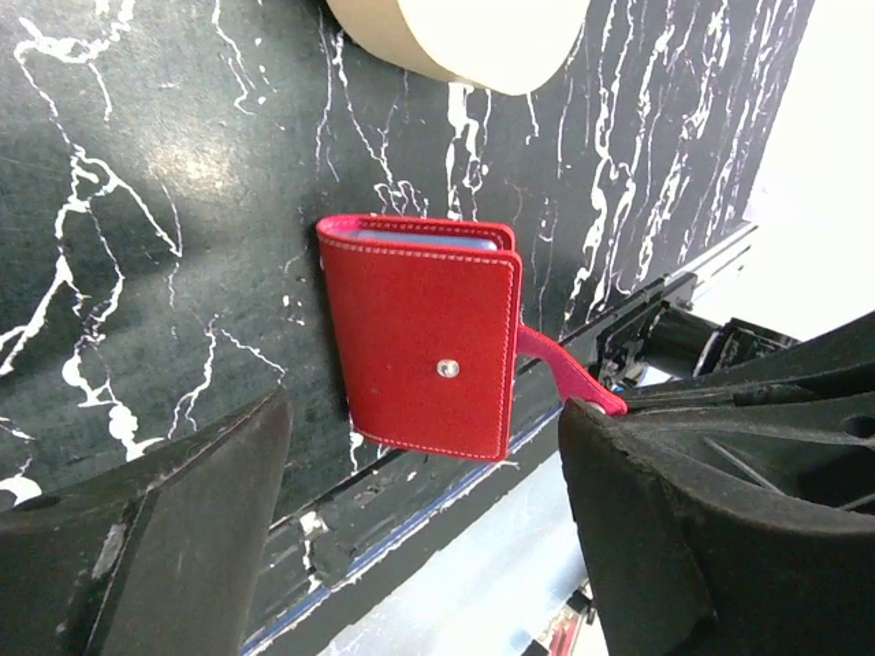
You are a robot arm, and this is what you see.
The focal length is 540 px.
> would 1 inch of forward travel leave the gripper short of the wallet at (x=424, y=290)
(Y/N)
Y
